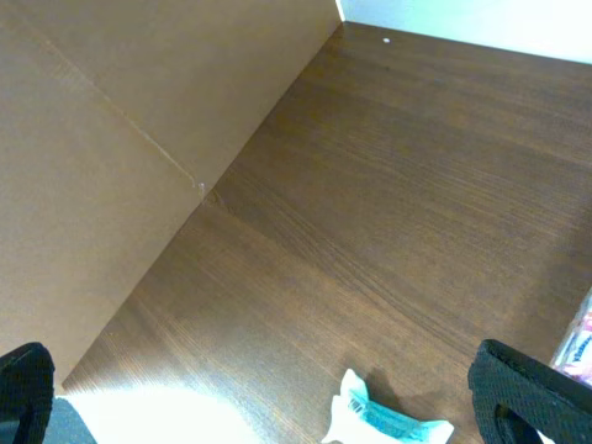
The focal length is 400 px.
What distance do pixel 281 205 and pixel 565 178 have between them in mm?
369

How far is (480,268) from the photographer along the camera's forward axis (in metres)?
0.48

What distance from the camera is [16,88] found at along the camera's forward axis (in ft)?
1.37

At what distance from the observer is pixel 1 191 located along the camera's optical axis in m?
0.45

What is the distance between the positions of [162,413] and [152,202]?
12.00 inches

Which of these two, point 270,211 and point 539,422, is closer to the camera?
point 539,422

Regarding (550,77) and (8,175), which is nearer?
(8,175)

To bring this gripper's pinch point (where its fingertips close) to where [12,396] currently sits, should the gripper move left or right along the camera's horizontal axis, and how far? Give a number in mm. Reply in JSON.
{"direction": "left", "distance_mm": 48}

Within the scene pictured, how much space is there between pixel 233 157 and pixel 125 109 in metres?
0.22

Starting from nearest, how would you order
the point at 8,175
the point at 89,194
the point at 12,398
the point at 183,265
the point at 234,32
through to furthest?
1. the point at 12,398
2. the point at 8,175
3. the point at 89,194
4. the point at 234,32
5. the point at 183,265

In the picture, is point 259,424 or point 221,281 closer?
point 259,424

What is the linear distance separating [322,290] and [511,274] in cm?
22.3

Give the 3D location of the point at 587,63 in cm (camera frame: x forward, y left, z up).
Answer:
(54.5, -38.5, 21.0)

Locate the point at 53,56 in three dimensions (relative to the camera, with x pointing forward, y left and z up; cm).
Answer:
(43.3, 27.2, 18.6)

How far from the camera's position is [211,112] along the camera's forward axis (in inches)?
24.60

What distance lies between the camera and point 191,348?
568mm

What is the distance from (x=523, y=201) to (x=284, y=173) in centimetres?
33.5

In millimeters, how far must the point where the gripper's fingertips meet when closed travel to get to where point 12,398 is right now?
53

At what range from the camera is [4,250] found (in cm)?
47.8

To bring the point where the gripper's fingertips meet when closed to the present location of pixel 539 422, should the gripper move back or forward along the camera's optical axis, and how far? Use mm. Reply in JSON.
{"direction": "back", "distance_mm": 18}

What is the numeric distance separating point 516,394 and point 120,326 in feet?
2.14

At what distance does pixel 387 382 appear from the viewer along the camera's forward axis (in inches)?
18.09

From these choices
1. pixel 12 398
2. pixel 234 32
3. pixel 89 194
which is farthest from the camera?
pixel 234 32

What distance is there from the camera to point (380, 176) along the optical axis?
1.907 feet

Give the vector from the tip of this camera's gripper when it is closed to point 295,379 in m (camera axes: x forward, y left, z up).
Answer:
(0.402, -0.004, -0.162)

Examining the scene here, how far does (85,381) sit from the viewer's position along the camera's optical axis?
0.61 m

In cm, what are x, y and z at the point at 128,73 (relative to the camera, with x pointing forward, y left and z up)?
(50.2, 21.5, 19.1)
